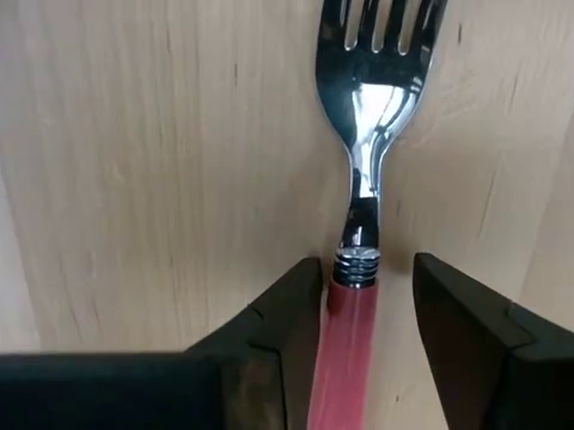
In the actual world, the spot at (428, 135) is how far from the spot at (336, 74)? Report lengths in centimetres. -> Approximately 2.8 centimetres
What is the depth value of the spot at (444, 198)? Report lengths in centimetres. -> Approximately 9.9 centimetres
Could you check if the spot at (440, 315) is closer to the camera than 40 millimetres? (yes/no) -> No
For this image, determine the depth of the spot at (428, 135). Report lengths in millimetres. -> Approximately 93 millimetres
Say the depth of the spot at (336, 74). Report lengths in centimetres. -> Approximately 8.6 centimetres
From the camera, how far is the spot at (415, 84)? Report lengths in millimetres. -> Approximately 86 millimetres
